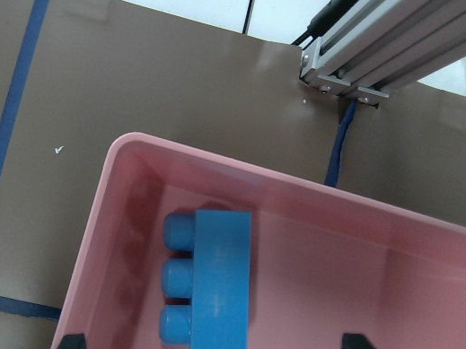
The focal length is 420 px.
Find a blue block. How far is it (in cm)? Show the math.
Position in the image: (213, 278)
Endpoints: (162, 281), (249, 284)
Apparent size = sqrt((249 - 162)**2 + (284 - 281)**2) = 87 px
Real size ~ 5.8 cm
Distance from the camera = focal length * real size / apparent size = 420 * 5.8 / 87 = 28.0 cm
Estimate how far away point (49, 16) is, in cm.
31.3
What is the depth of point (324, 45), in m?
0.30
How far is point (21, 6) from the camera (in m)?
0.31
